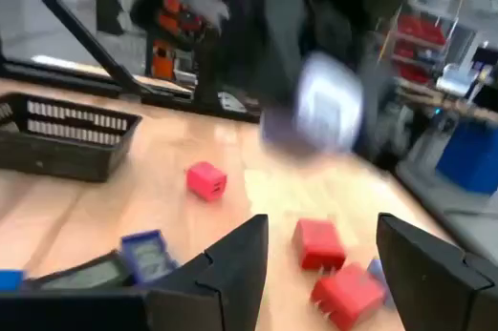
[request] how far in front of the tool tip is the blue block at (2, 280), along the approach
(in millimeters)
[reply] 78
[request] Would you say the blue block at (2, 280) is left or right of the gripper?
[reply] left
[request] To center the gripper's aim on the blue block at (2, 280), which vertical direction in the camera picture?
[reply] down
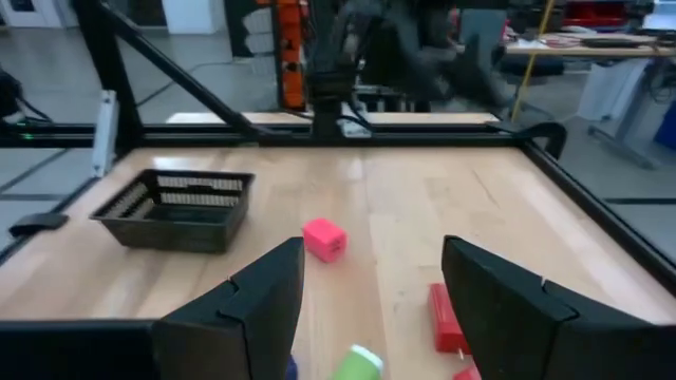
[request] how far in front of the tool tip is the red plug-like block at (449, 338), along the approach
(in millimeters)
[reply] 127
[request] Would you say the pink block at (324, 236) is left or right of the gripper?
[reply] left
[request] To center the gripper's aim on the red plug-like block at (449, 338), which vertical direction in the camera picture?
[reply] down
